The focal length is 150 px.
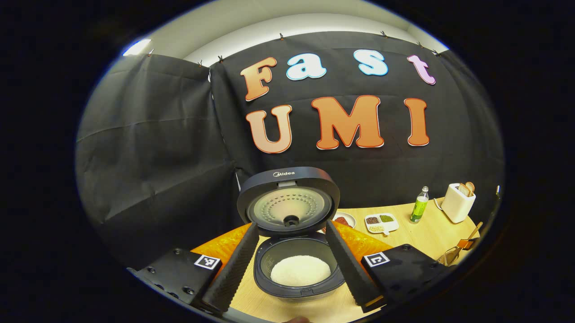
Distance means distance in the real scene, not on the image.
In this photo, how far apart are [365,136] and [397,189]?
0.384 meters

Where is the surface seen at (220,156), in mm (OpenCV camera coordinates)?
(-477, -46, 942)

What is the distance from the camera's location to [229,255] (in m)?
0.076

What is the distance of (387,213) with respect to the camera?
22.04 inches

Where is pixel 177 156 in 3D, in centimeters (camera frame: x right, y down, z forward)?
(-59.7, -3.8, 61.1)

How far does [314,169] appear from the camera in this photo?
272 mm

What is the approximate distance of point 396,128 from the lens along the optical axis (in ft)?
1.797

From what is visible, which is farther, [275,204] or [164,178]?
[164,178]

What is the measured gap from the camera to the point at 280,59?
0.703m

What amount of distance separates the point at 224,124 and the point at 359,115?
2.997ft

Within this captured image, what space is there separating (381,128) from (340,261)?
0.717m

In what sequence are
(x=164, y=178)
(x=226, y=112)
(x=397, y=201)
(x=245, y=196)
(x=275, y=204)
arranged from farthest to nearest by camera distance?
(x=226, y=112) → (x=397, y=201) → (x=164, y=178) → (x=275, y=204) → (x=245, y=196)

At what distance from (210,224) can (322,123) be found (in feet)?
3.100

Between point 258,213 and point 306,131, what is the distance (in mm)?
577

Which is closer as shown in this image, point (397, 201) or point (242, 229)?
point (242, 229)

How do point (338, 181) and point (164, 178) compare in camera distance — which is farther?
point (338, 181)

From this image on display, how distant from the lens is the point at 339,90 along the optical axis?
24.58 inches

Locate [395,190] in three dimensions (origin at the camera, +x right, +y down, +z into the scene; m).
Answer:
(0.595, 0.176, 0.616)

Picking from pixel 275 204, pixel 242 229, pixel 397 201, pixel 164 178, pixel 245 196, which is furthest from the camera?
pixel 397 201

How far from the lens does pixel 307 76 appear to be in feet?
2.215

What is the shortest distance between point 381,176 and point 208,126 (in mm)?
1138

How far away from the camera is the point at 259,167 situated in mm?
1008

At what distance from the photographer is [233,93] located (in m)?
0.920
